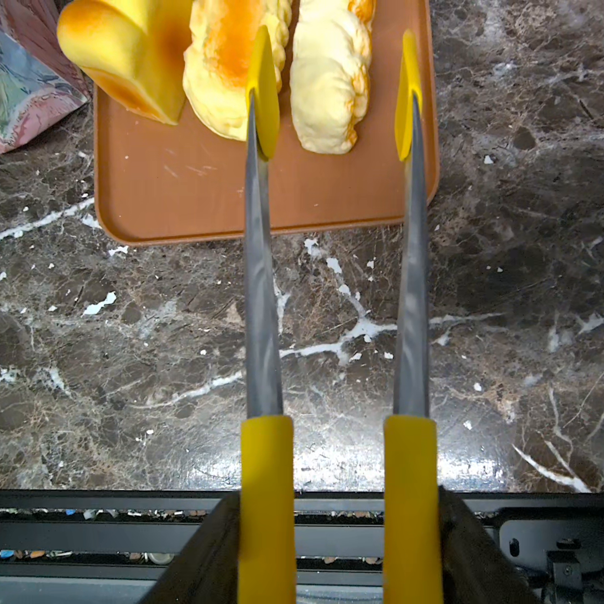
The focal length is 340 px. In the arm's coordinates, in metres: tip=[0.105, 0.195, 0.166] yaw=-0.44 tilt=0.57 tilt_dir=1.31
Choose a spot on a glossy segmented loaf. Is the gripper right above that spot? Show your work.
Glossy segmented loaf: at (332, 34)
Going straight down, the gripper lands at: (362, 405)
Error right in the image ~ -0.016 m
Error up in the image ~ 0.220 m
Image right, in the arm's axes = (cos(yaw), sin(yaw)) = (cos(-0.44), sin(-0.44)) = (0.905, -0.426)
Image up, in the arm's axes = (-sin(yaw), cos(yaw)) = (0.426, 0.905)
Move = error right * image right + error up * image up = -0.016 * (0.905, -0.426) + 0.220 * (0.426, 0.905) = (0.079, 0.206) m
Goal = tip + move = (0.105, 0.195) + (0.079, 0.206) = (0.184, 0.401) m
Distance to move = sqrt(0.079**2 + 0.206**2) = 0.221 m
Lined up (within 0.02 m)? 0.221 >= 0.02, so no
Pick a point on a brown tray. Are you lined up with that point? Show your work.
Brown tray: at (167, 170)
Going straight down, the gripper lands at: (362, 405)
Error right in the image ~ -0.158 m
Error up in the image ~ 0.172 m
Image right, in the arm's axes = (cos(yaw), sin(yaw)) = (cos(-0.44), sin(-0.44)) = (0.905, -0.426)
Image up, in the arm's axes = (-sin(yaw), cos(yaw)) = (0.426, 0.905)
Move = error right * image right + error up * image up = -0.158 * (0.905, -0.426) + 0.172 * (0.426, 0.905) = (-0.070, 0.223) m
Goal = tip + move = (0.105, 0.195) + (-0.070, 0.223) = (0.035, 0.418) m
Distance to move = sqrt((-0.070)**2 + 0.223**2) = 0.234 m
Lined up (within 0.02 m)? 0.234 >= 0.02, so no
